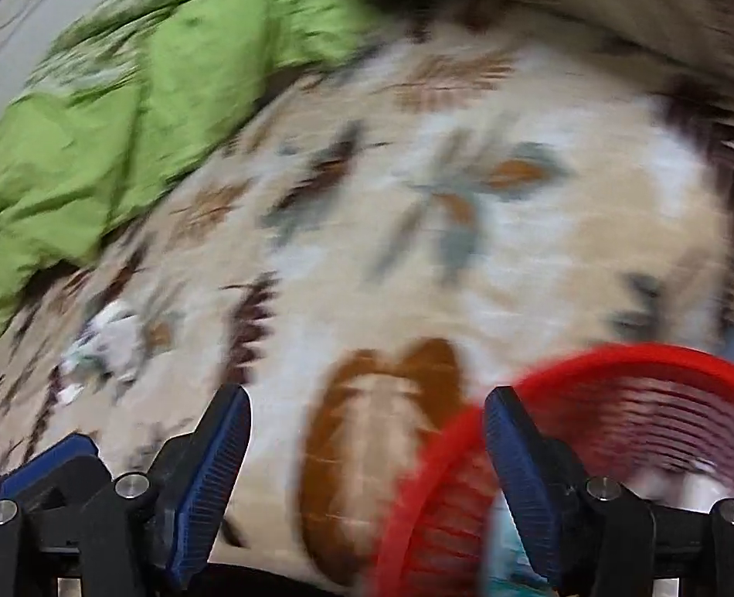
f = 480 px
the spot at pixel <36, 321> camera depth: 74.3 centimeters
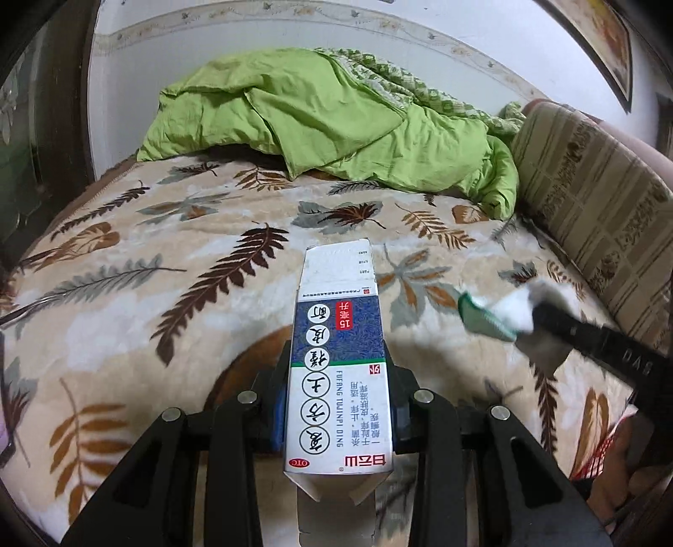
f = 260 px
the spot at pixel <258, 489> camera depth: 11.6 centimeters
